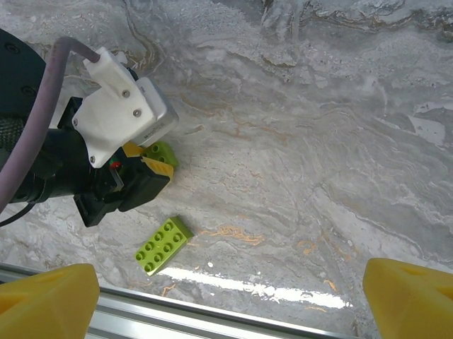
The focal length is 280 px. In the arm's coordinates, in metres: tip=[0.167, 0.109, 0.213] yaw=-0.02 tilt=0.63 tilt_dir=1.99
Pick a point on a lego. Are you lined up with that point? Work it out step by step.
Lego: pixel (163, 151)
Where the gripper would land if lowered straight down: (287, 226)
Offset right in the picture: about -0.131 m
Offset up in the picture: about 0.083 m
Picture right, in the arm's axes = (cos(yaw), sin(yaw)) = (cos(-0.02), sin(-0.02)) = (1.000, -0.020)
Picture up, in the arm's axes = (-sin(yaw), cos(yaw)) = (0.020, 1.000)
Move = offset right * picture right + offset up * picture up = -0.131 * (1.000, -0.020) + 0.083 * (0.020, 1.000) = (-0.129, 0.086) m
New position = tip + move = (0.167, 0.109) + (-0.129, 0.086) = (0.038, 0.195) m
Distance to move = sqrt((-0.129)^2 + 0.086^2) = 0.155 m
Lined up (within 0.02 m)? 0.155 >= 0.02, so no
